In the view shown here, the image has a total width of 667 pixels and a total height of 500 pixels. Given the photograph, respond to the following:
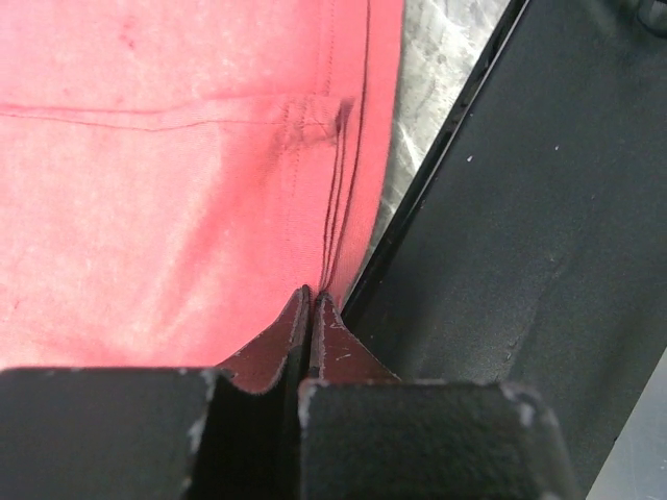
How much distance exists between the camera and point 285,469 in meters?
0.066

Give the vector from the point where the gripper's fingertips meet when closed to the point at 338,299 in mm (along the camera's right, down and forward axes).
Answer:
(8, 1, 16)

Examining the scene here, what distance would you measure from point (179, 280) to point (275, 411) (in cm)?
13.0

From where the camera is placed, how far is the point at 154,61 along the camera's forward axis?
17.6 centimetres

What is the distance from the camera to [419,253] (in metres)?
0.171

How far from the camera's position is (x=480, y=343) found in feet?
0.552

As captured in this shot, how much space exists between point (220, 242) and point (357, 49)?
9.9 centimetres

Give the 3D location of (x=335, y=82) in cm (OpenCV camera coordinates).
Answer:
(0.1, -7.1, 17.0)

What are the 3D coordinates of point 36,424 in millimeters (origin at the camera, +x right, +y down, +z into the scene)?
(-23, 13, 31)

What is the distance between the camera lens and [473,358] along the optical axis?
0.552ft

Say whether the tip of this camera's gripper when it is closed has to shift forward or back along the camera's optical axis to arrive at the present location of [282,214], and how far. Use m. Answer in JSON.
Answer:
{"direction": "forward", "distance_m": 0.021}

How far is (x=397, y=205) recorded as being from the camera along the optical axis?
0.173 meters

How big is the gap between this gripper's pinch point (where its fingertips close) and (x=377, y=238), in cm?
4.2

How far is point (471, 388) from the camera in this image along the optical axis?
33 millimetres

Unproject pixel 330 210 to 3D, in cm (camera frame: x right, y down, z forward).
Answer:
(0.0, -1.7, 16.6)

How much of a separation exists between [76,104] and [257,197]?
91 mm

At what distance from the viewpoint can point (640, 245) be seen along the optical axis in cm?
16.7

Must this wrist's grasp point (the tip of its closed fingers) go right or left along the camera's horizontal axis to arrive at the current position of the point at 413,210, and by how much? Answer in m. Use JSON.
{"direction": "right", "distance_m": 0.040}

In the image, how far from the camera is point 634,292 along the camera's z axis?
0.546 ft

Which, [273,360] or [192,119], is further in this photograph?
[192,119]

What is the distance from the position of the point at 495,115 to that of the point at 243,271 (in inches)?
4.90

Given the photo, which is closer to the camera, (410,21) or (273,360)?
(273,360)

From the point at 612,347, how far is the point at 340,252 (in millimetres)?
119

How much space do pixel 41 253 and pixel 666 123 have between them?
0.270 metres

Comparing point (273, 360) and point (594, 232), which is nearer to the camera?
point (273, 360)
